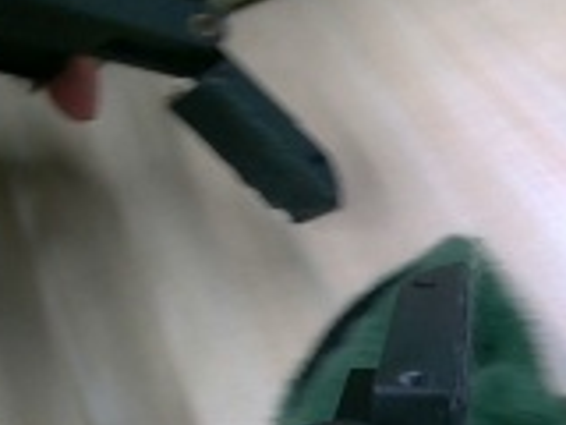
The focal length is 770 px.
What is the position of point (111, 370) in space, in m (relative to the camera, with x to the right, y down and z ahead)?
(-0.041, 0.039, 0.204)

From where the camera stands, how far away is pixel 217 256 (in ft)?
0.70

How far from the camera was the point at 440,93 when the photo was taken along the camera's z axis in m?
0.22

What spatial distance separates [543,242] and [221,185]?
0.09 m

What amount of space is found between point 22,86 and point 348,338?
0.16 m

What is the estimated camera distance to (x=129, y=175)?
0.24 m

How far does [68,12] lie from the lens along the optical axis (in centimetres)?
16.4

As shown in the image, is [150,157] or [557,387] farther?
[150,157]

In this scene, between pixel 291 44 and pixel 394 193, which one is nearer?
pixel 394 193

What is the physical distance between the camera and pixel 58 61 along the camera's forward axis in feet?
0.59

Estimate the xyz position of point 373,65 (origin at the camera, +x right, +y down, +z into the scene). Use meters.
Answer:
(0.028, -0.045, 0.239)

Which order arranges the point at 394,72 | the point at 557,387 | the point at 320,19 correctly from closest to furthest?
1. the point at 557,387
2. the point at 394,72
3. the point at 320,19

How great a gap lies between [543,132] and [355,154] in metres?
0.05

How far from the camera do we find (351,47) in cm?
24.5

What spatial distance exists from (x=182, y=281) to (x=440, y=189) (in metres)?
0.07

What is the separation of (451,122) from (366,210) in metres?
0.04

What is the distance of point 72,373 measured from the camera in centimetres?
20.6

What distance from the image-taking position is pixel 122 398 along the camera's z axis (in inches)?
7.78

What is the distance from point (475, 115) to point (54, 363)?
5.07 inches

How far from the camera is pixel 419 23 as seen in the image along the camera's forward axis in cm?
24.4

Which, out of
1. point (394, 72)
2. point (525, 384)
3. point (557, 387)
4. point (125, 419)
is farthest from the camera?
point (394, 72)

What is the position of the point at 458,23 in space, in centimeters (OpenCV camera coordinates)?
(5.5, -6.0, 24.0)

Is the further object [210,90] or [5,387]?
[5,387]
